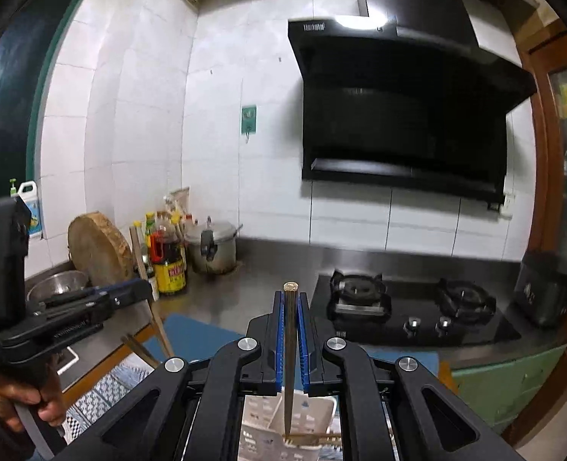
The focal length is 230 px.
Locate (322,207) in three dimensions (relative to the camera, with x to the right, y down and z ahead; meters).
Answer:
(0.163, -0.096, 0.956)

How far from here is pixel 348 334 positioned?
1.876 ft

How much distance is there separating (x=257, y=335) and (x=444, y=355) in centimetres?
62.6

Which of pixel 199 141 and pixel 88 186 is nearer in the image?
pixel 88 186

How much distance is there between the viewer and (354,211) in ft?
3.04

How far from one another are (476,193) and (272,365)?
102.8cm

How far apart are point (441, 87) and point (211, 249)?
104.9cm

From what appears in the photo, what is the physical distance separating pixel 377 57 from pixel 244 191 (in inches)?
30.30

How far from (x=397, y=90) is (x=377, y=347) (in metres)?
0.86

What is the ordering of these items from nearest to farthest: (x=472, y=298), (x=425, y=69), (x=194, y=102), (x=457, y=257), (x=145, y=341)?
(x=145, y=341)
(x=425, y=69)
(x=472, y=298)
(x=457, y=257)
(x=194, y=102)

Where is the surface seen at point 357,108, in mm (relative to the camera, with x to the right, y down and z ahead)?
(270, -451, 751)

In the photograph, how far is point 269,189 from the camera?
1.00 meters

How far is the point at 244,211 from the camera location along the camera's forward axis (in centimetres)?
104.9

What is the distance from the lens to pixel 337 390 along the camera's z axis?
0.212 feet

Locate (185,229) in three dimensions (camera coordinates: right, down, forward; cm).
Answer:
(-42.5, -0.6, 95.6)

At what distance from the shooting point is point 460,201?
2.575 feet

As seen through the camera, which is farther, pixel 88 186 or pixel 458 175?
pixel 458 175

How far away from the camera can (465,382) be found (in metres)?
0.40

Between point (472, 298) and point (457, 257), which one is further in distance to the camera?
point (457, 257)

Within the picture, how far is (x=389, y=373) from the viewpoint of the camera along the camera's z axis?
66mm

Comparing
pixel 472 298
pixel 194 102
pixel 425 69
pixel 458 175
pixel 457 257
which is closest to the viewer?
pixel 425 69

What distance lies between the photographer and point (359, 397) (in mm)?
53

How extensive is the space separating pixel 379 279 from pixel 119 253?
0.87 metres
